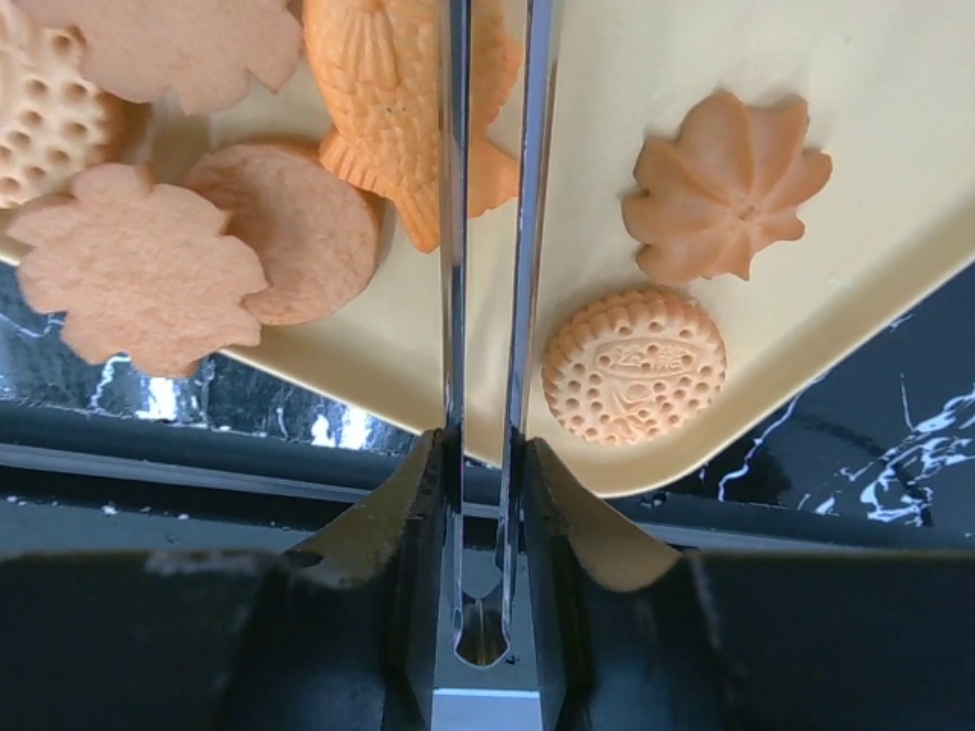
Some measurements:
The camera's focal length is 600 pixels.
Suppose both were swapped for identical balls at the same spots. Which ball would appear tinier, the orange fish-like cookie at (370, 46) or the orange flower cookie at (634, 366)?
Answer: The orange flower cookie.
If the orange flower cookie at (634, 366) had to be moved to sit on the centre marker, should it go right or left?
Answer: Left.
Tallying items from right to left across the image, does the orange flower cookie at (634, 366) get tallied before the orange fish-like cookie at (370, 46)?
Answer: Yes.
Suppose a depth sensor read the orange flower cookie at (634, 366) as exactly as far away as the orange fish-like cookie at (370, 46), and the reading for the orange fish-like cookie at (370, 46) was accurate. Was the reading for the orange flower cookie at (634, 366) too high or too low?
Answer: Too low.
